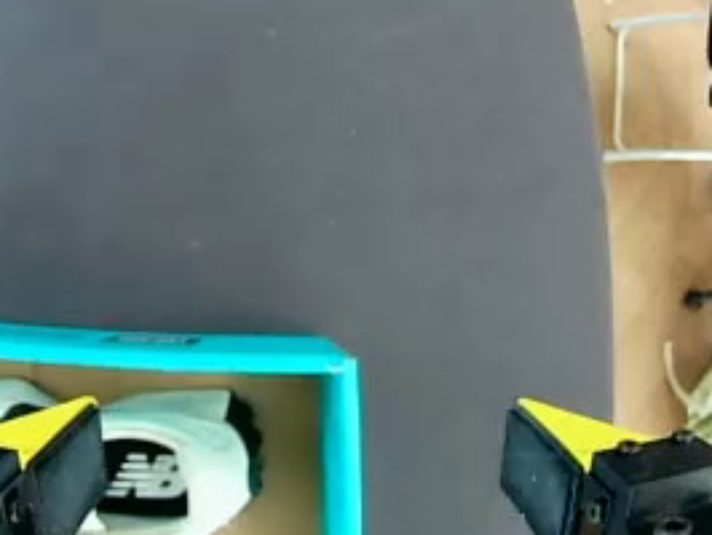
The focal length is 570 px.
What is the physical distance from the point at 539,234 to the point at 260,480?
0.277 m

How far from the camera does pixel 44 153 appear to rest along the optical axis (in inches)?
15.02

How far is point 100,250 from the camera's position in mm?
384

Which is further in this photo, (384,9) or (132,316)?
(384,9)

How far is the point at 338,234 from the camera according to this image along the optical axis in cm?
40.8

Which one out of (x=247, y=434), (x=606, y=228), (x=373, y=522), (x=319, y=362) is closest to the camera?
(x=319, y=362)

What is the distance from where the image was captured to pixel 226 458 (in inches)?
11.73

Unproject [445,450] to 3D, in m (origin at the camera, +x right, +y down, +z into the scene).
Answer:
(0.068, 0.139, 0.409)

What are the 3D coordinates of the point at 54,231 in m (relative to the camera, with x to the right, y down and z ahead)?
(-0.224, -0.022, 0.380)

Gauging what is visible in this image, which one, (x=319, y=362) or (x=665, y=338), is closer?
(x=319, y=362)

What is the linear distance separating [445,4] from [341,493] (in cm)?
37.8

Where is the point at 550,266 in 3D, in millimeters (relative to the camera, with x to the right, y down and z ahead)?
(153, 2, 428)

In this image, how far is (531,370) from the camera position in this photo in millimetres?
421

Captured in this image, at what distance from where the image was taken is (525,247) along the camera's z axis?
42.7 centimetres

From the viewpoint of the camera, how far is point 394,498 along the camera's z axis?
0.402 metres

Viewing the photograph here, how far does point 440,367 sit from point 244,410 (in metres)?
0.143

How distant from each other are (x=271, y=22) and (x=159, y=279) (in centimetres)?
21.7

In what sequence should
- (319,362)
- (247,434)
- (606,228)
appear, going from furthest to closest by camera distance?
1. (606,228)
2. (247,434)
3. (319,362)

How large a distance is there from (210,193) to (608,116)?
121.1cm

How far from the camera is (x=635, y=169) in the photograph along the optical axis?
1276 millimetres

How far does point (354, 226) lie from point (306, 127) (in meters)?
0.082

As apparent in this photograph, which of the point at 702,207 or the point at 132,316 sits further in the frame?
the point at 702,207

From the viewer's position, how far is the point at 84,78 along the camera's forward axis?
389 mm
